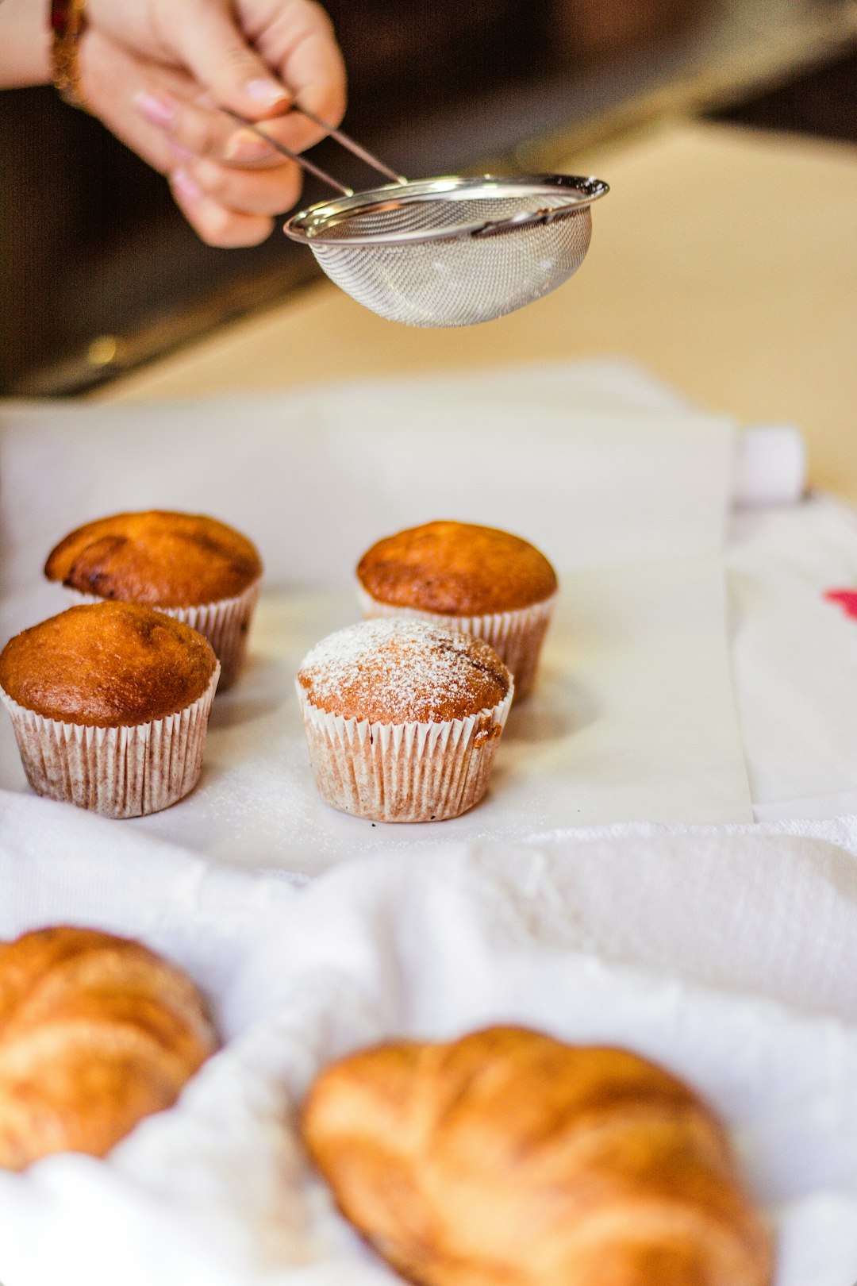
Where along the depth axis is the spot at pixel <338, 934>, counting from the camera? Looks like 499 millimetres.
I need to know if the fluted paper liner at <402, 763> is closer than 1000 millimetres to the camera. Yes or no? Yes.
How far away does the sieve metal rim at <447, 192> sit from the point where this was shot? I'd say 660 millimetres.
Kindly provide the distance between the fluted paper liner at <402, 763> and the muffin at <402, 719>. Just about 14 millimetres.
